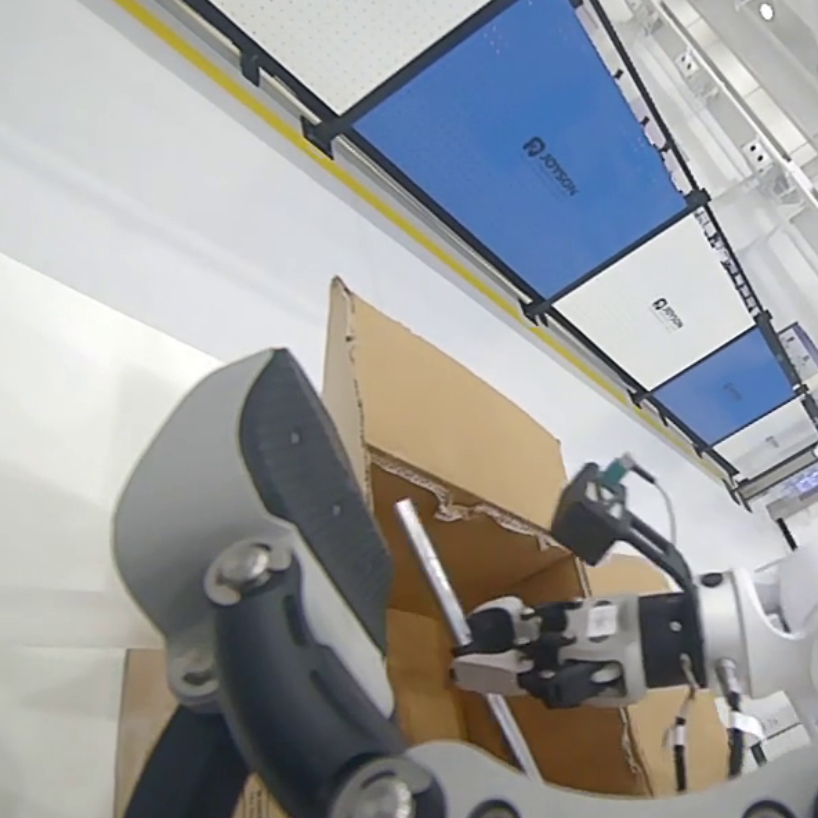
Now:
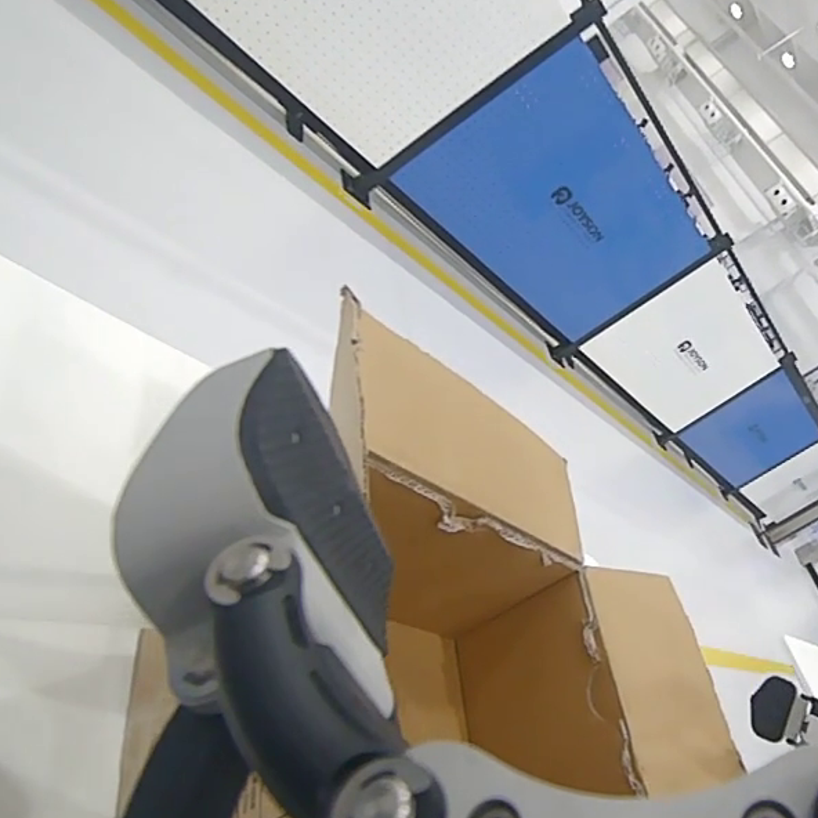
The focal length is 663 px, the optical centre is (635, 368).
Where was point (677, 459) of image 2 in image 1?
[652, 417]
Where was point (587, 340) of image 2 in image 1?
[561, 297]
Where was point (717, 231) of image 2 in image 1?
[694, 186]
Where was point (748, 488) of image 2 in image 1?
[721, 445]
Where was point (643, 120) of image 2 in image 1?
[619, 71]
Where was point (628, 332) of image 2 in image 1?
[602, 289]
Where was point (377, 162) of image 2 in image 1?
[339, 108]
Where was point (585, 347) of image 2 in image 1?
[558, 304]
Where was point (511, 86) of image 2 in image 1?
[482, 30]
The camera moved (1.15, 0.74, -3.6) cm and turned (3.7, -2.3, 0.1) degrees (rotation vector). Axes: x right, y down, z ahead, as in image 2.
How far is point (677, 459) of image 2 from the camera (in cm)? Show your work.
Same point in image 1: (652, 417)
Lens distortion: small
Without the rotation = (652, 417) rotated by (-3.7, 2.3, -0.1) degrees = (679, 460)
Shift in x = 679 − 677 = 2 px, too small to triangulate
Depth by eye ≈ 472.6 cm
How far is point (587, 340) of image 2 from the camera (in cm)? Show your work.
Same point in image 1: (561, 297)
Lens distortion: small
Without the rotation = (561, 297) rotated by (-3.7, 2.3, -0.1) degrees = (588, 340)
Shift in x = 588 − 587 = 1 px, too small to triangulate
Depth by eye ≈ 356.1 cm
